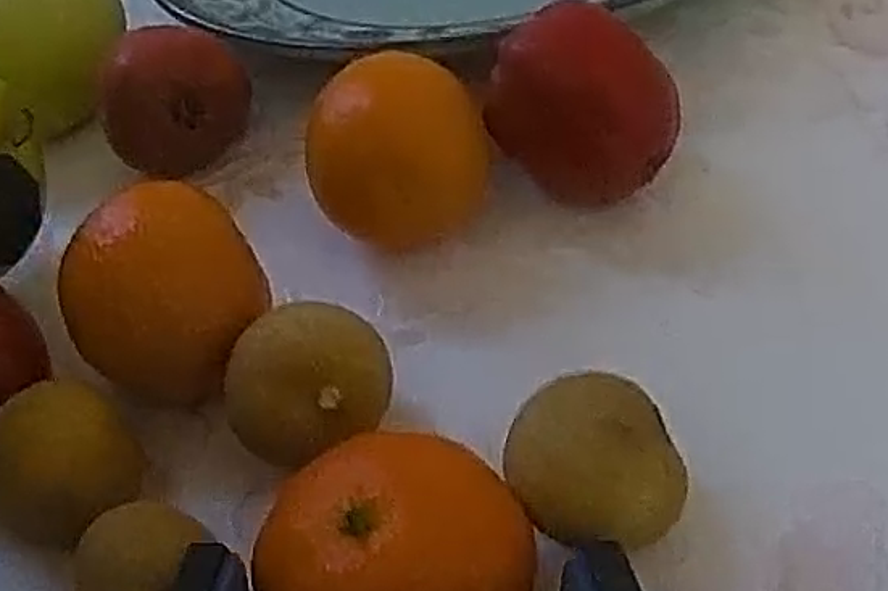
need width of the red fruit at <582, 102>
3.4 cm

